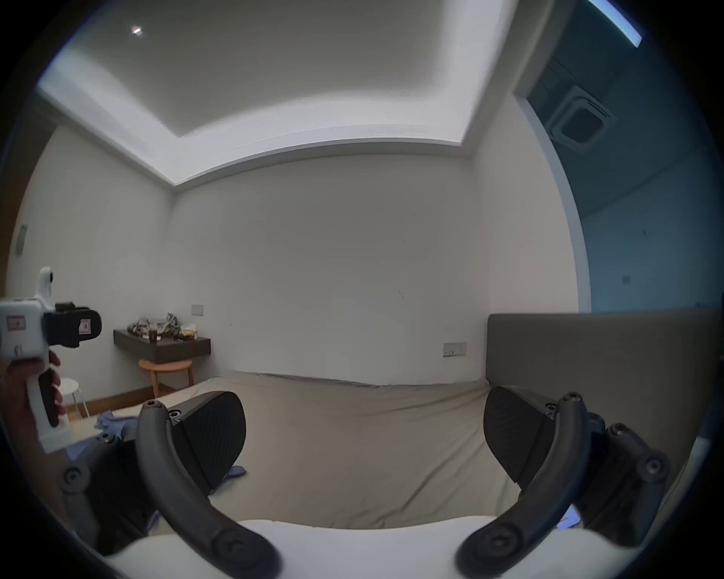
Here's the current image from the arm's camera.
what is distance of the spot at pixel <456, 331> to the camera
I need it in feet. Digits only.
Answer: 4.6
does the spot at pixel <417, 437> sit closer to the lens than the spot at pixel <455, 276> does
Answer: Yes
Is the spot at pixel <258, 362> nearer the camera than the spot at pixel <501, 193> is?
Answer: No
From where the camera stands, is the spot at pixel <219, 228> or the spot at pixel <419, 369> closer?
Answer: spot at pixel <419, 369>
